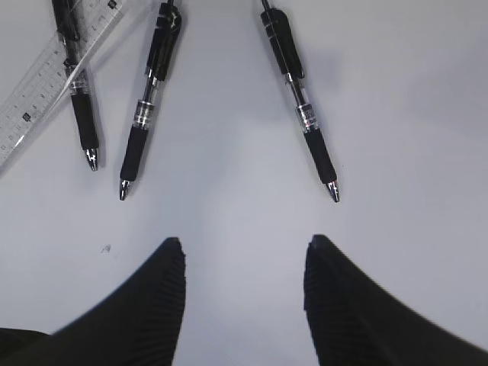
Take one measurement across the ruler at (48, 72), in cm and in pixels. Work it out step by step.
Physical span ≈ 3.0 cm
Edge pixels: (34, 62), (68, 87)
Span in the image = √((68 − 34)² + (87 − 62)²) = 42 px
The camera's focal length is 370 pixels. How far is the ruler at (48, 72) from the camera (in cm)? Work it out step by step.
Distance = focal length × physical span / span in the image = 370 × 3.0 / 42 = 26.4 cm
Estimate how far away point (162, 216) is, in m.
0.278
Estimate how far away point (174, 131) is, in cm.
26.8
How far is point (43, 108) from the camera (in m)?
0.263
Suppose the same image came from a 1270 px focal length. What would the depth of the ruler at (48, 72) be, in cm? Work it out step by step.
Distance = focal length × physical span / span in the image = 1270 × 3.0 / 42 = 90.7 cm
